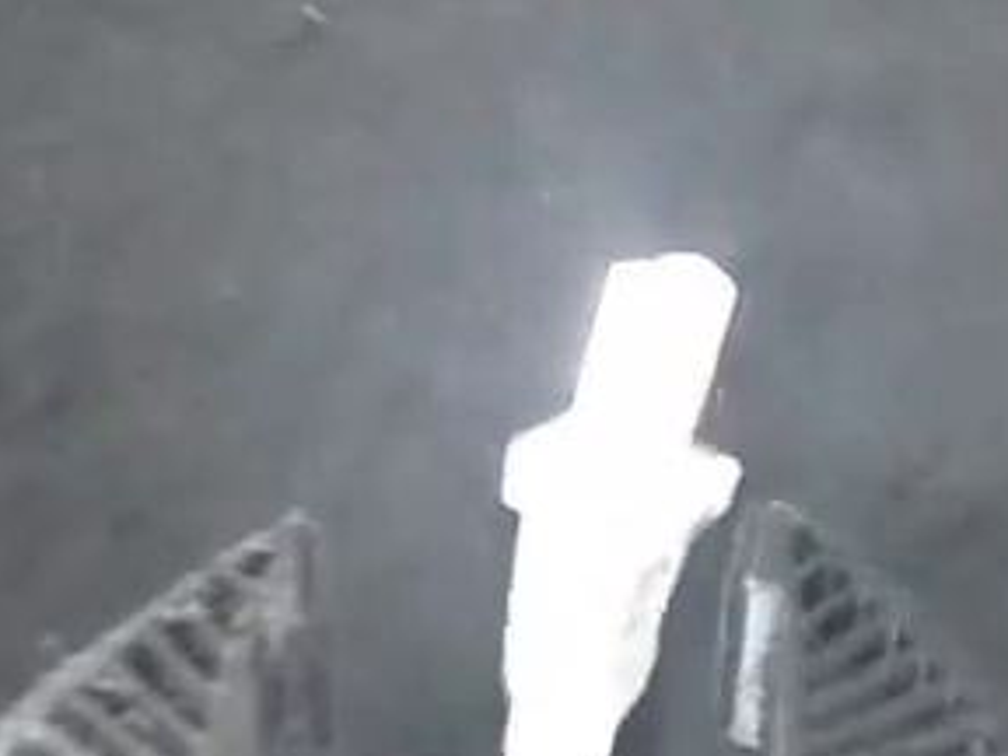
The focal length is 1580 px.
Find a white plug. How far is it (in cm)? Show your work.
Position in the image: (586, 635)
Edge pixels: (501, 755), (709, 262)
Apparent span = √((709 − 501)² + (755 − 262)²) = 535 px
True span ≈ 4.6 cm
Distance = focal length × true span ÷ apparent span = 1580 × 4.6 ÷ 535 = 13.6 cm
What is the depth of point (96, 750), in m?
0.098
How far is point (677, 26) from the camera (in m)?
0.136
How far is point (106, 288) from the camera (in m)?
0.144
